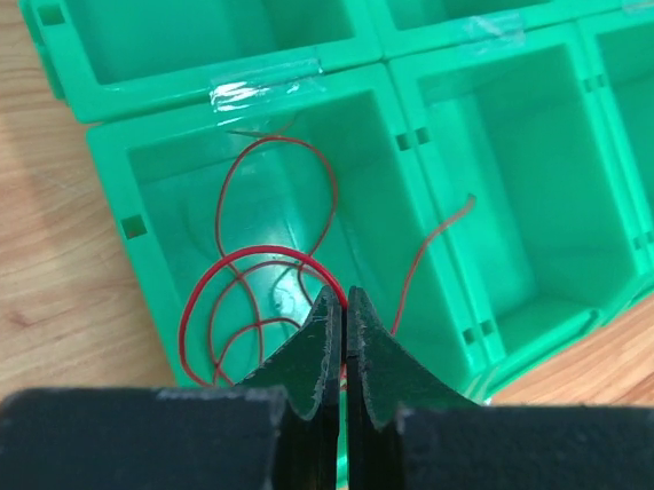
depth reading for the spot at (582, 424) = 33 mm
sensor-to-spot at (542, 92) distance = 271 mm
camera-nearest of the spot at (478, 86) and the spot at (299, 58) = The spot at (299, 58)
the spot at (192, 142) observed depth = 188 mm
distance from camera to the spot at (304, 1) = 228 mm
